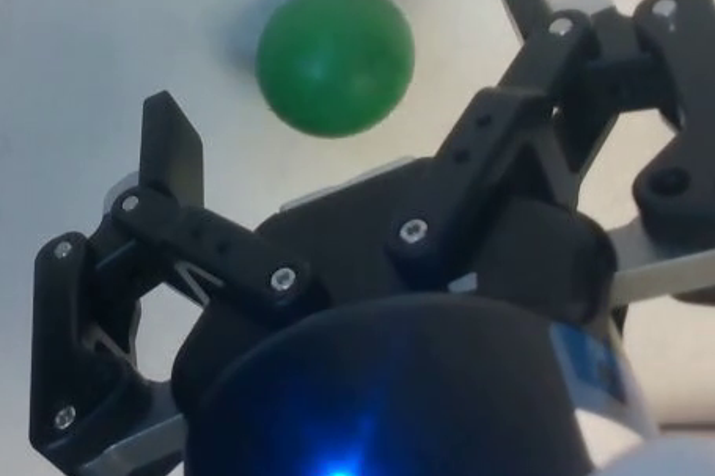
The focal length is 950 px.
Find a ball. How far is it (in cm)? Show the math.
Location: (335, 58)
Endpoints: (277, 115), (392, 1)
Size in pixels = sqrt((392 - 277)^2 + (115 - 1)^2) = 162 px
True size ≈ 4.4 cm
Depth = focal length * true size / size in pixels = 950 * 4.4 / 162 = 25.8 cm
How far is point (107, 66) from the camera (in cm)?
30.0
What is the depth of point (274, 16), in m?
0.265
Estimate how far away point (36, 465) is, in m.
0.440
